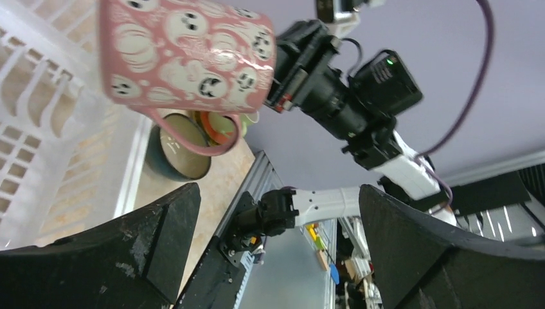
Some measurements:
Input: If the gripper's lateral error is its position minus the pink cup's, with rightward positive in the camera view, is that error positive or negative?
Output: Positive.
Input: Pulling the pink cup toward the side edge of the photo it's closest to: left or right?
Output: Left.
